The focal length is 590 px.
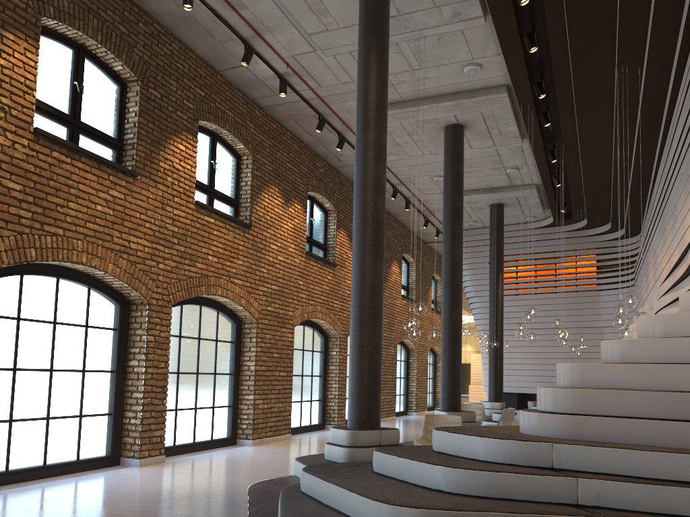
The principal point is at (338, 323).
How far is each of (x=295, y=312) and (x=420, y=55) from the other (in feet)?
17.6

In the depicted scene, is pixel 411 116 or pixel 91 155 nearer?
pixel 91 155

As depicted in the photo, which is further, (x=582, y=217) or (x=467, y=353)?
(x=467, y=353)

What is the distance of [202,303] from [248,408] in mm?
2142

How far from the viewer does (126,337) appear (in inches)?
320

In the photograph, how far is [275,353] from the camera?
11.3 metres

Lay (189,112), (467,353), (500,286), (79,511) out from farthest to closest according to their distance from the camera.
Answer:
(467,353), (500,286), (189,112), (79,511)

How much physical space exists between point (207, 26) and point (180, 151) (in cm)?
177

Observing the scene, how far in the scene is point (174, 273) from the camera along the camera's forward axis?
8611mm

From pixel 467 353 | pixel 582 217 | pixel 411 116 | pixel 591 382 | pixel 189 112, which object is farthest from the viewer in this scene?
pixel 467 353

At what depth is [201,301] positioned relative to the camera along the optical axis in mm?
9693

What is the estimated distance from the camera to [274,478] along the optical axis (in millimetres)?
7397

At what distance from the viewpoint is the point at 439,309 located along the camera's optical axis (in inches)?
931

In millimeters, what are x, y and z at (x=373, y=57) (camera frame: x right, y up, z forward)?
(413, 3085, 6905)

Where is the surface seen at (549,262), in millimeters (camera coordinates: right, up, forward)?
(6414, 1838, 18024)

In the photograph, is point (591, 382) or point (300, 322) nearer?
point (591, 382)

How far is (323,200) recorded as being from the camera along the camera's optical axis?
1359 cm

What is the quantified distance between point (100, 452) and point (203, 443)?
7.10 ft

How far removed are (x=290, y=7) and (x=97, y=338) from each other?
4958mm

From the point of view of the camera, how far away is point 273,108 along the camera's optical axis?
1092cm

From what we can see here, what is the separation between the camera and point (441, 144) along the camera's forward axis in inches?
473

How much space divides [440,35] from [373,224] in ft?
11.7

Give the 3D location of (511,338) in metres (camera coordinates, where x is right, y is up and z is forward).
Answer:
(5.44, -0.49, 18.67)
